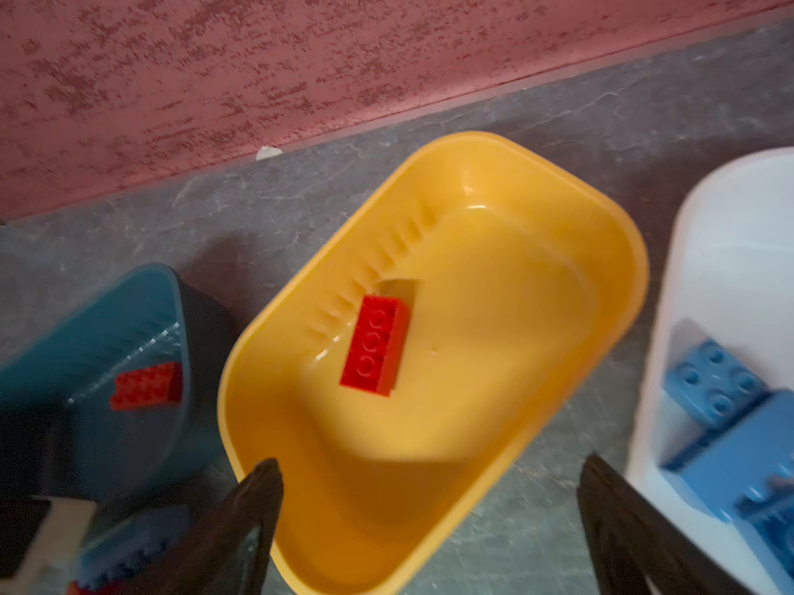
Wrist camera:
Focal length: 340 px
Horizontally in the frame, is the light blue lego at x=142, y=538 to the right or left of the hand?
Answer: left
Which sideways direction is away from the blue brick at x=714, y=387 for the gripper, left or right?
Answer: left
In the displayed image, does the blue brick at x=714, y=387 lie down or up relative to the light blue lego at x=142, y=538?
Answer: up
